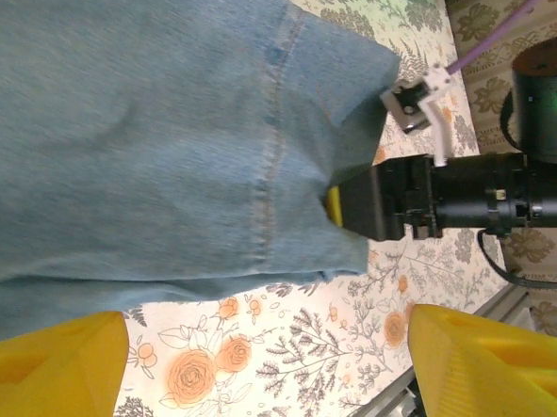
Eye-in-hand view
How far do I shift left or right to line up with the denim located at (159, 120)? Roughly is fine. Tell me briefly. Answer: It comes to 7 cm to the left.
Would the gripper still be short of the denim located at (159, 120) after advancing 40 cm in the direction it points? Answer: No
